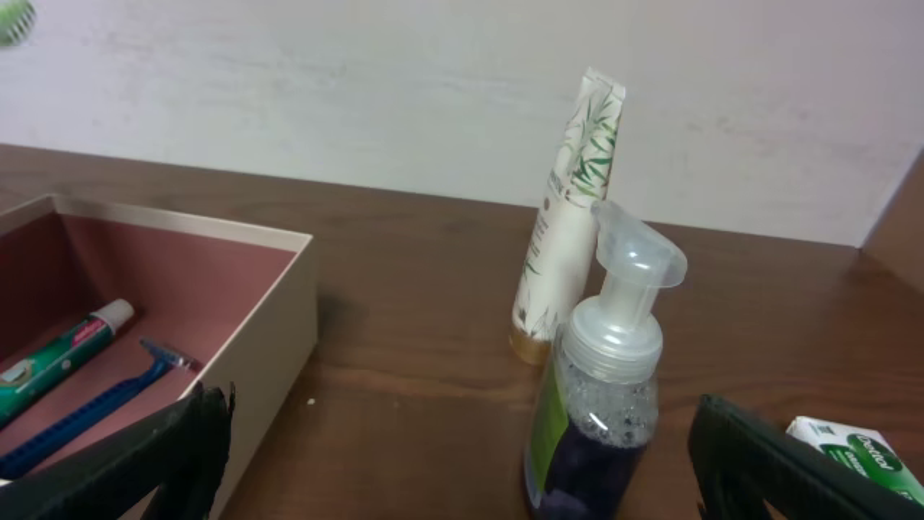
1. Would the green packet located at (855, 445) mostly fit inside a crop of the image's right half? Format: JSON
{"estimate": "yes"}
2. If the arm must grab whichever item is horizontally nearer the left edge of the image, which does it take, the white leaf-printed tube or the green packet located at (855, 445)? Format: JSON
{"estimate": "the white leaf-printed tube"}
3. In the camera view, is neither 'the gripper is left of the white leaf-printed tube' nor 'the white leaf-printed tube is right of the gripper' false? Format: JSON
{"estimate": "yes"}
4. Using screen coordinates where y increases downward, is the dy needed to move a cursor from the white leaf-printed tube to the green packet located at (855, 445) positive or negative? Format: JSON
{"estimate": "positive"}
